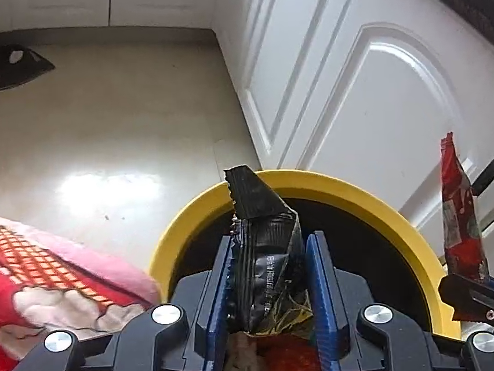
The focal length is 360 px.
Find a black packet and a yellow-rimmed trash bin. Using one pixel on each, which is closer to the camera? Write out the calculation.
Black packet: pixel (268, 303), depth ≈ 10.0 cm
Yellow-rimmed trash bin: pixel (371, 240), depth ≈ 35.2 cm
Compare the depths: 10.0 < 35.2
Closer to the camera: black packet
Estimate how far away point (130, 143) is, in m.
1.001
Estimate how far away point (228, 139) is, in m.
1.112
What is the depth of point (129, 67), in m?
1.231
